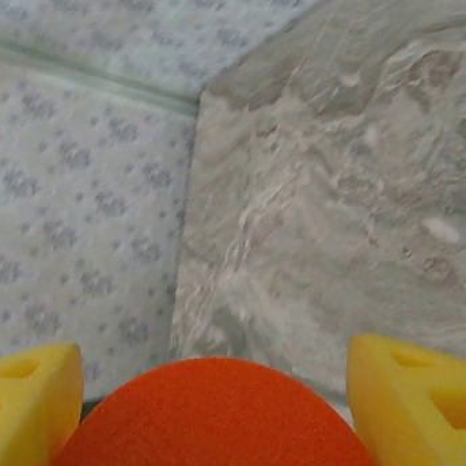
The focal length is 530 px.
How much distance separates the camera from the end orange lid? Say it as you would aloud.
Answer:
eight centimetres
